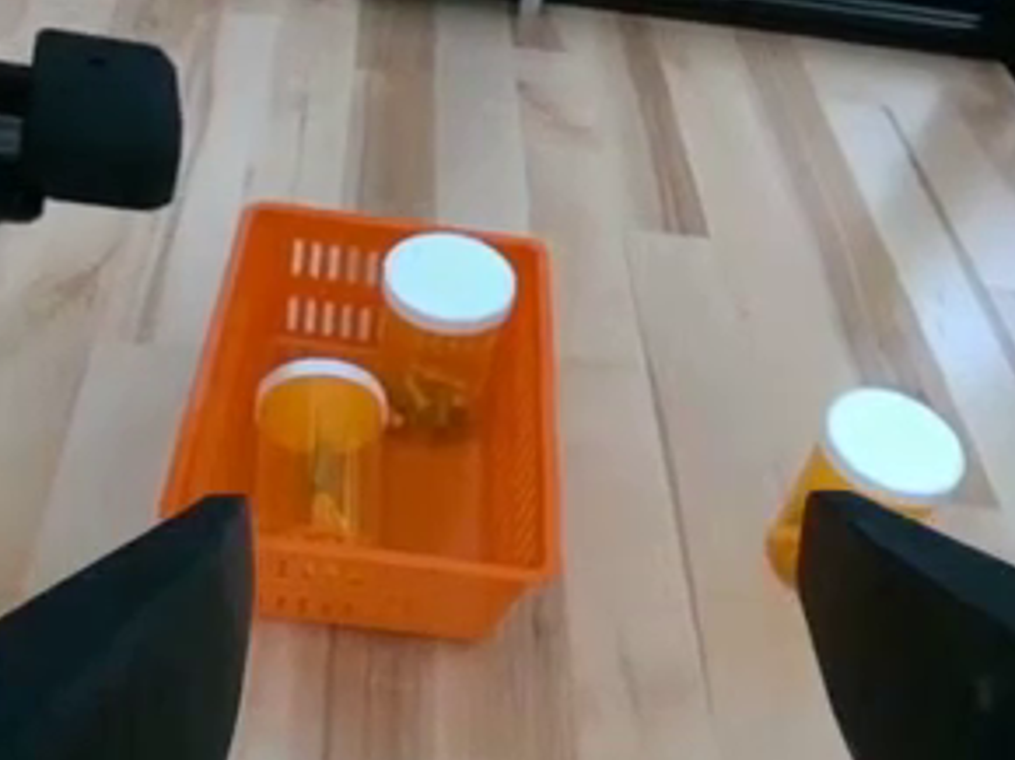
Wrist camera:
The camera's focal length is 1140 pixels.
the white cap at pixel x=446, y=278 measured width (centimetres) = 4.5
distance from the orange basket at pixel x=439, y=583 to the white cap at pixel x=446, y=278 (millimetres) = 108
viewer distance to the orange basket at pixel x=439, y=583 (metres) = 0.327
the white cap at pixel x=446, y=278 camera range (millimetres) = 384
